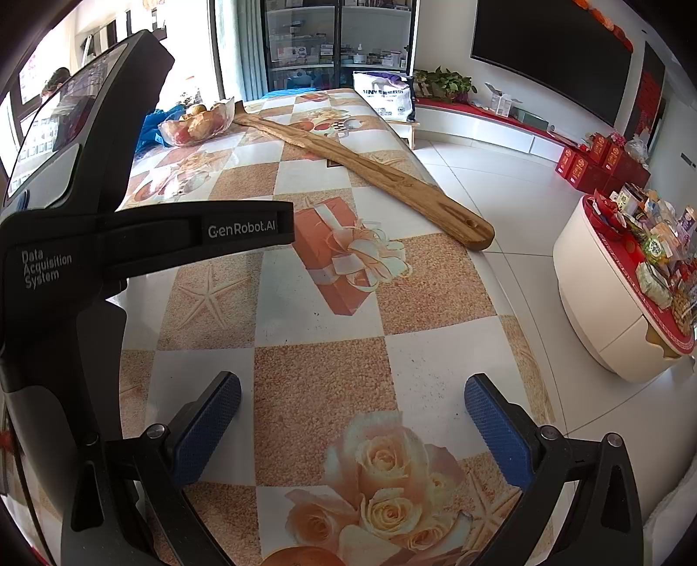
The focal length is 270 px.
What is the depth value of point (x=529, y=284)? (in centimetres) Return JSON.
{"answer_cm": 87.6}
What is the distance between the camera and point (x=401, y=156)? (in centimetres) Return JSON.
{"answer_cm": 23.5}
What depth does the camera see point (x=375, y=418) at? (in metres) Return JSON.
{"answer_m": 0.104}
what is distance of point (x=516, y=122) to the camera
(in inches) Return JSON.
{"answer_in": 58.2}
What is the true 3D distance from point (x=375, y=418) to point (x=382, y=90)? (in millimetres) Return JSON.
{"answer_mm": 1653}
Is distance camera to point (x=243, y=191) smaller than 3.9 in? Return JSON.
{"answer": false}
